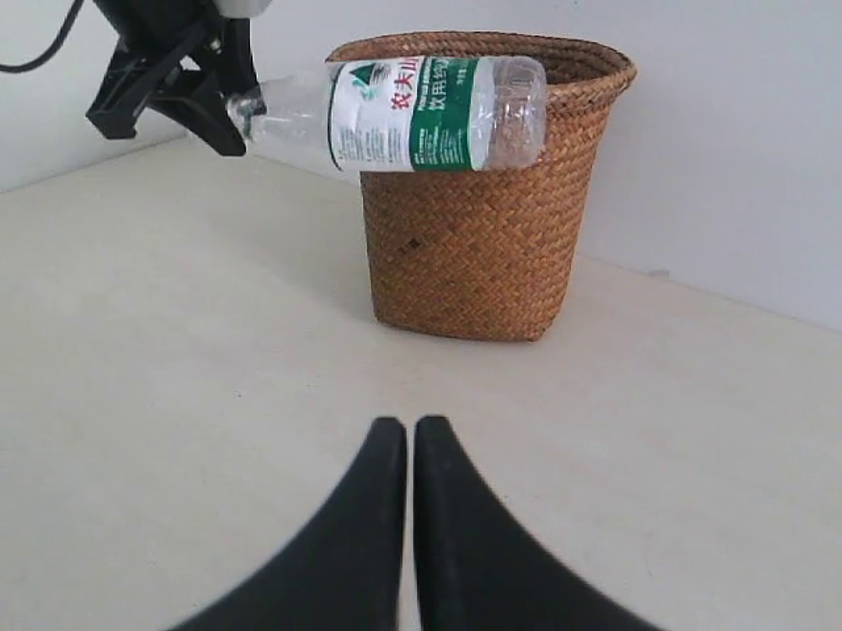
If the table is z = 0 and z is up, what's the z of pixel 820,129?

It's 18.6cm up.

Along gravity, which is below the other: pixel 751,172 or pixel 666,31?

Pixel 751,172 is lower.

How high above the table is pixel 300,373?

Its height is 0.0cm.

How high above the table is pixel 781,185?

Its height is 13.1cm.

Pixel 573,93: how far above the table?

Its height is 23.6cm.

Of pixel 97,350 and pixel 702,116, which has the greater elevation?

Pixel 702,116 is higher.

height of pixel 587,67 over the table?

It's 22.1cm up.

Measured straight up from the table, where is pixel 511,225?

Its height is 12.9cm.

